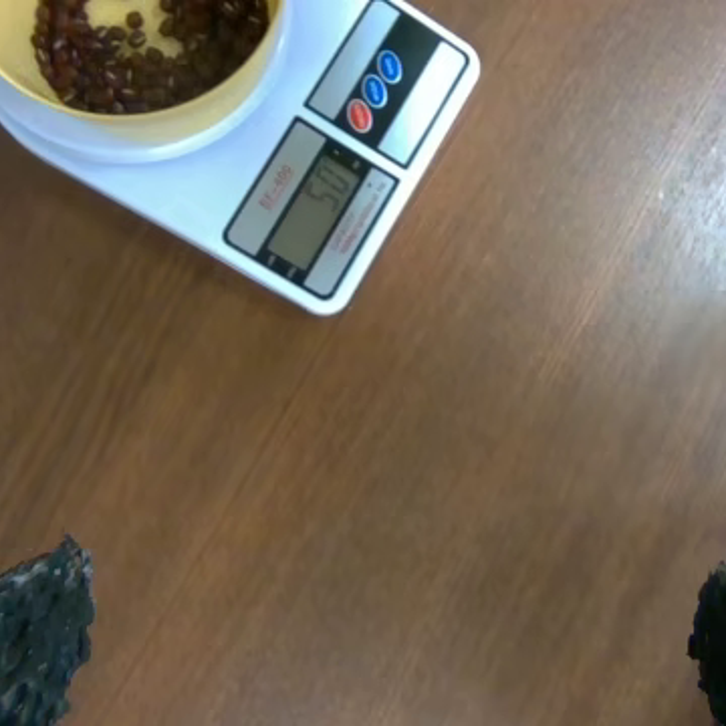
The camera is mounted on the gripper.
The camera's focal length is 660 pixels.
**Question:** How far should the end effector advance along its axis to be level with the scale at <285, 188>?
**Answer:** Roughly 231 millimeters.

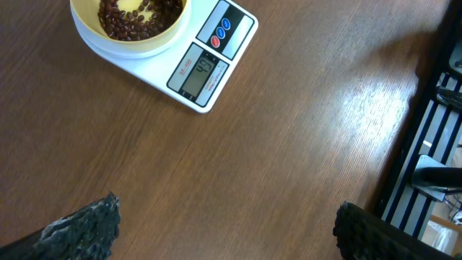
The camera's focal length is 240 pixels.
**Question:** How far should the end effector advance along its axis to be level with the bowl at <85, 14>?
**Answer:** Roughly 199 millimeters.

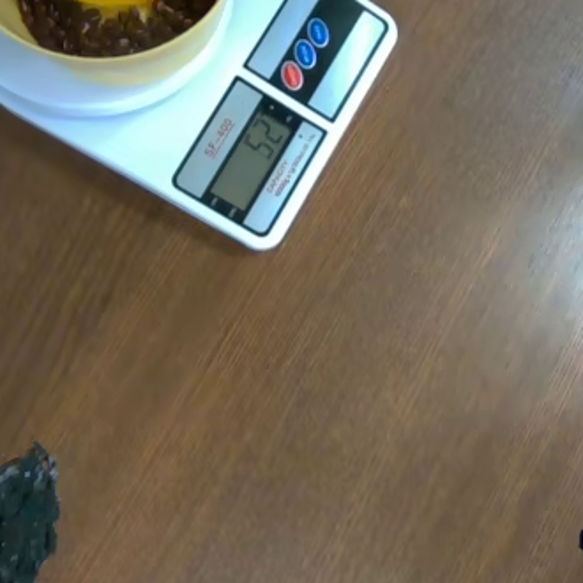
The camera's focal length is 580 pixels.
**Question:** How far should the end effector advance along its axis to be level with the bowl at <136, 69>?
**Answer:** Roughly 193 millimeters.

